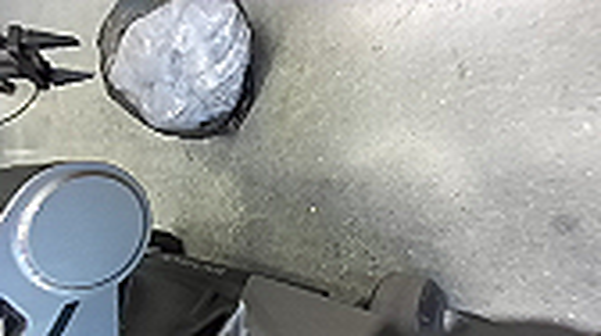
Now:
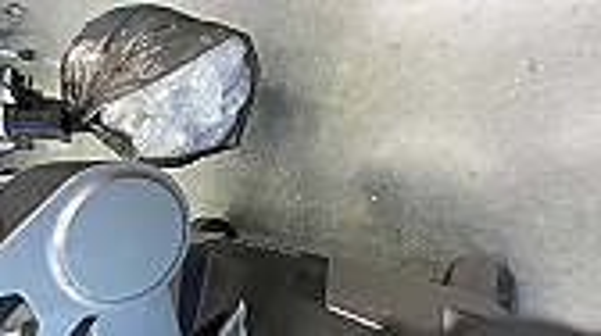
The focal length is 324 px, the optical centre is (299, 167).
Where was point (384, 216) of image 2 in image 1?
[323, 228]
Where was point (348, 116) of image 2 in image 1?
[288, 122]
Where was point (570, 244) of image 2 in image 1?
[501, 259]
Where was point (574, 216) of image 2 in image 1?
[503, 229]
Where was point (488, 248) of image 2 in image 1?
[422, 262]
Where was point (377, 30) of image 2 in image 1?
[315, 33]
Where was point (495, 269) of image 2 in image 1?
[419, 288]
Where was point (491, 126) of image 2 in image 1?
[424, 134]
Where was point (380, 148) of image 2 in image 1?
[319, 156]
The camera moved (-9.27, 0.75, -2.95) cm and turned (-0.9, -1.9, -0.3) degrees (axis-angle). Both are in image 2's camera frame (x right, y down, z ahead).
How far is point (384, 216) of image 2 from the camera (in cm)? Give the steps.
Same point in image 1: (323, 228)
Lens distortion: small
Without the rotation = (323, 228) rotated by (0.9, 1.9, 0.3) degrees = (333, 223)
Disparity in x = 333 − 384 = -51 px
Pixels from centre = 333 − 299 = 34 px
Depth = (focal length × move right − pixels from centre × move ahead) / disparity = (324 × (-9.27) − 34 × (-2.95)) / (-51) = (-3003.48 − (-100.3)) / (-51) = -2903.18 / (-51) = 56.9 cm
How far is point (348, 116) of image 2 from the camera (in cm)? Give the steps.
Same point in image 1: (288, 122)
Lens distortion: small
Without the rotation = (288, 122) rotated by (0.9, 1.9, 0.3) degrees = (299, 117)
Disparity in x = 299 − 348 = -49 px
Pixels from centre = 299 − 299 = 0 px
Depth = (focal length × move right − pixels from centre × move ahead) / disparity = (324 × (-9.27) − 0 × (-2.95)) / (-49) = (-3003.48 − 0) / (-49) = -3003.48 / (-49) = 61.3 cm
